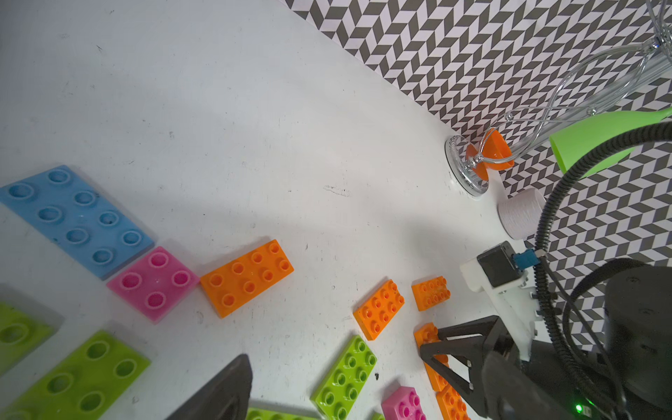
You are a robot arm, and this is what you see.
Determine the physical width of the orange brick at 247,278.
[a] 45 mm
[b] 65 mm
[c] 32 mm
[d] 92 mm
[c] 32 mm

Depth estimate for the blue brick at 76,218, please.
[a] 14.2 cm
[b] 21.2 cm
[a] 14.2 cm

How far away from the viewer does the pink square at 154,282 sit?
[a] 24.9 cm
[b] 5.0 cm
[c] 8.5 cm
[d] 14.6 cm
[d] 14.6 cm

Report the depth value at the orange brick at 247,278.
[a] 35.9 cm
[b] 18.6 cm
[b] 18.6 cm

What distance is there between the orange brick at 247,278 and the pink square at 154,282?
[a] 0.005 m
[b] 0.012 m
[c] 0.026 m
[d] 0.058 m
[d] 0.058 m

